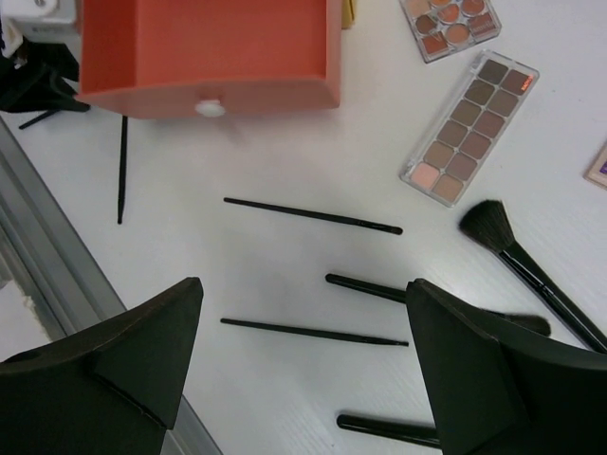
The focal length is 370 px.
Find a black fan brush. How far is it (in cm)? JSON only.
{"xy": [486, 223], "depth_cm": 29.0}
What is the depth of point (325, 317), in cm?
31.8
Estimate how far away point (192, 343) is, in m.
0.137
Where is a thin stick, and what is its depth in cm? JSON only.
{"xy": [336, 218], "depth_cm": 32.6}
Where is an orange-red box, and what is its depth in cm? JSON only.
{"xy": [158, 57], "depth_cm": 32.2}
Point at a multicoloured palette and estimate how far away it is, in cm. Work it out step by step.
Location: (441, 170)
Edges: (425, 193), (513, 60)
Apparent size = sqrt((513 - 425)**2 + (193 - 60)**2) = 159 px
Physical size ~ 13.4 cm
Distance from the camera = focal length * physical size / apparent size = 370 * 13.4 / 159 = 31.2 cm
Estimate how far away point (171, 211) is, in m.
0.368
